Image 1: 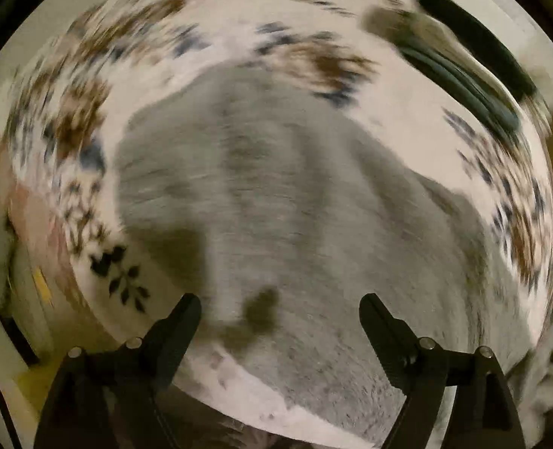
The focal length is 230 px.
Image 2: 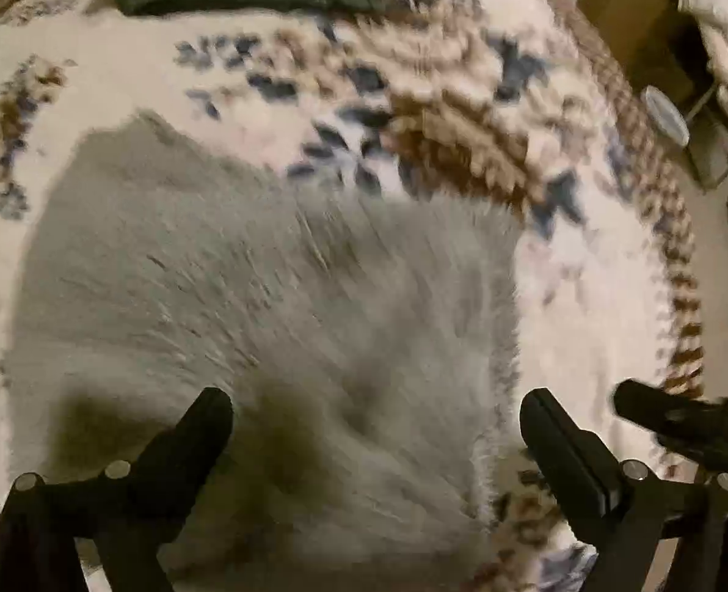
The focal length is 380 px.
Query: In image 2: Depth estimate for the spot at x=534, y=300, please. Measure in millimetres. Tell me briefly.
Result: About 263 millimetres.
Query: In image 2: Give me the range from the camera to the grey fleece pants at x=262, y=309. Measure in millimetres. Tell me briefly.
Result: Roughly 215 millimetres from the viewpoint.
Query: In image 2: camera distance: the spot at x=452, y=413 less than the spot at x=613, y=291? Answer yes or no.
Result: Yes
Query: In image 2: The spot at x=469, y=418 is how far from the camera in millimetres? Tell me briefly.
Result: About 223 millimetres.
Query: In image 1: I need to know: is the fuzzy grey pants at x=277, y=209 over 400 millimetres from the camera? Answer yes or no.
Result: No
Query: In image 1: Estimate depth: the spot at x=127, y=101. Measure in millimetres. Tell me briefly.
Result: 217 millimetres, roughly.
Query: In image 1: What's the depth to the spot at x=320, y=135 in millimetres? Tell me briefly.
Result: It's 223 millimetres away.
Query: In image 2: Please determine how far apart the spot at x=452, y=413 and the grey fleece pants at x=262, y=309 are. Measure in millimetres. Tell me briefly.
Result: It comes to 132 millimetres.
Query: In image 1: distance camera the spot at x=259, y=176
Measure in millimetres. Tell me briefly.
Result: Somewhere near 206 millimetres.
